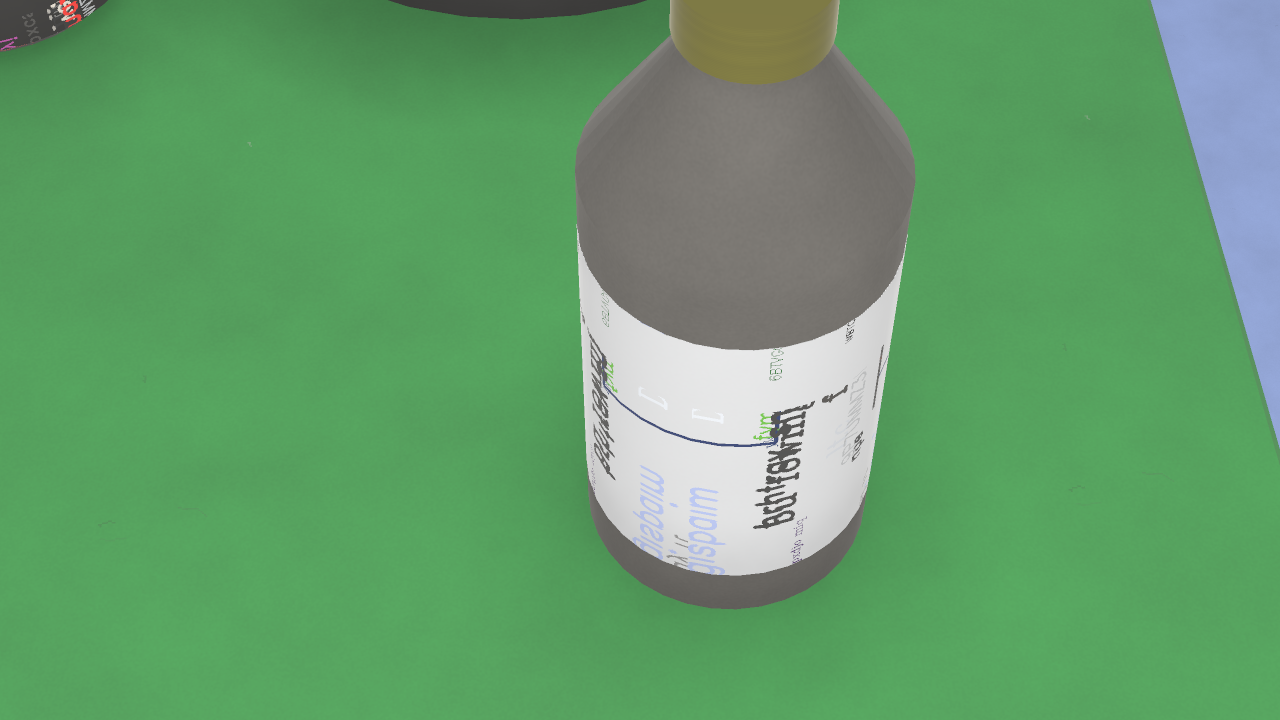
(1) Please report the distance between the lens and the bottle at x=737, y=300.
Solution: The bottle at x=737, y=300 sits about 36.9 centimeters away.
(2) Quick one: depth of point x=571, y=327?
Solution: Approximately 50.8 centimeters.
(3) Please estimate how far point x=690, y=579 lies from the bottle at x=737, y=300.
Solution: Approximately 10.1 centimeters.
